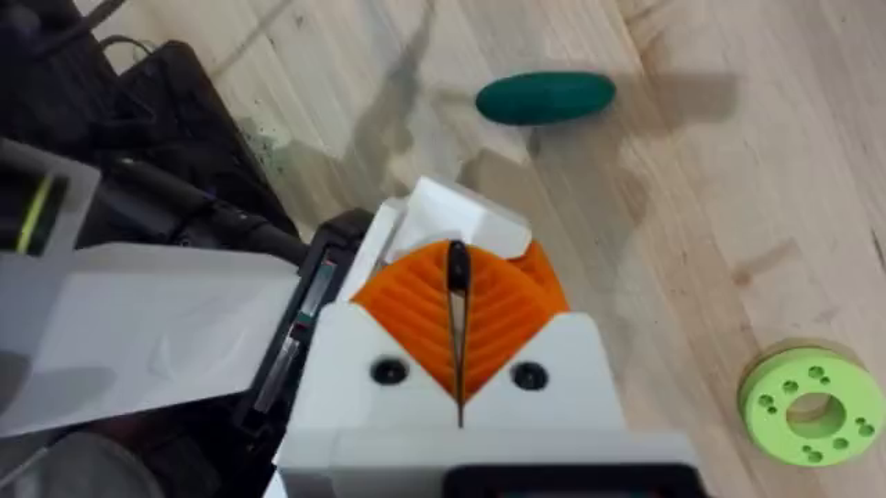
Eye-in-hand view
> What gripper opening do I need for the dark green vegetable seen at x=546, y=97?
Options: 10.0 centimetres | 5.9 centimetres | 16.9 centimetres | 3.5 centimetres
3.5 centimetres
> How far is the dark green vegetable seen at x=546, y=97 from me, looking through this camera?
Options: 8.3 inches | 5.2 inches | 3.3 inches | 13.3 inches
13.3 inches
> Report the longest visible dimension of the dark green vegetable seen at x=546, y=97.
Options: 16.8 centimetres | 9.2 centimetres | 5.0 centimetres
9.2 centimetres
